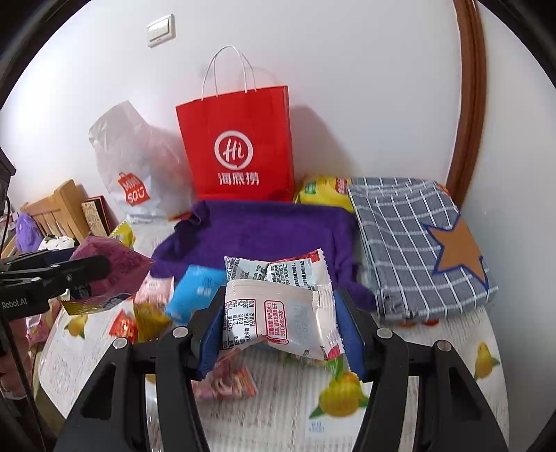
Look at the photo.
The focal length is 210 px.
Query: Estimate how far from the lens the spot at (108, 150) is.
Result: 0.324 meters
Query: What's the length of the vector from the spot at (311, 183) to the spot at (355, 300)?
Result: 0.294 meters
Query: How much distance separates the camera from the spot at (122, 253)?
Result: 0.125 meters
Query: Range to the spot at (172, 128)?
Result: 0.484 meters
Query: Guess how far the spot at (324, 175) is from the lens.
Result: 0.540 meters
